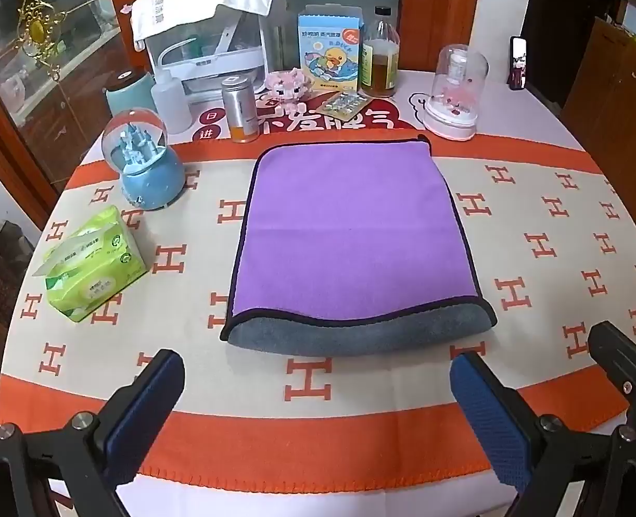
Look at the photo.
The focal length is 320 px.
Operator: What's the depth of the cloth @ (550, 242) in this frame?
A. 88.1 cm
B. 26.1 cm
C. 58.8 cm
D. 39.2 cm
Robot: D. 39.2 cm
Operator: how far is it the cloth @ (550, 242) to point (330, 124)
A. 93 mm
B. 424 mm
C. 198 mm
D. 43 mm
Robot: B. 424 mm
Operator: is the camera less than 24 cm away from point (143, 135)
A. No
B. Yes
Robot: A. No
